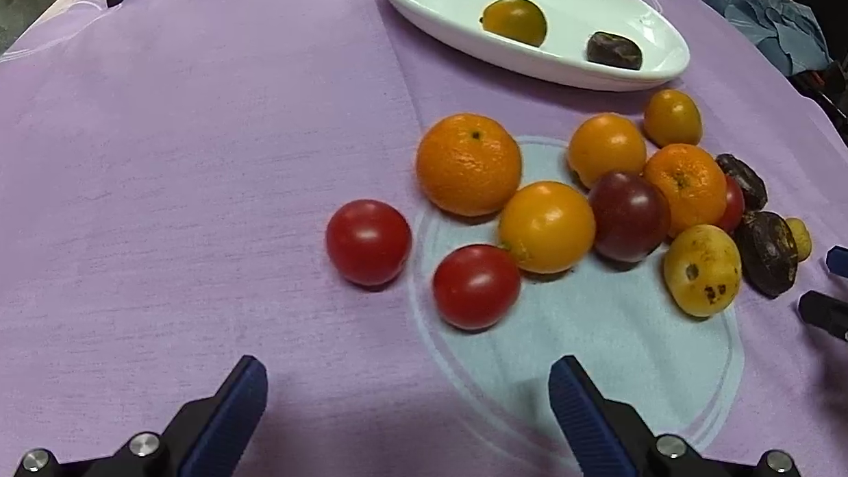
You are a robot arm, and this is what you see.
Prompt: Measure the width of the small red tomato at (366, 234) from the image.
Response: 3.0 cm.

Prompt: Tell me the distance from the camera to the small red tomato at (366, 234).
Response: 14.0 cm.

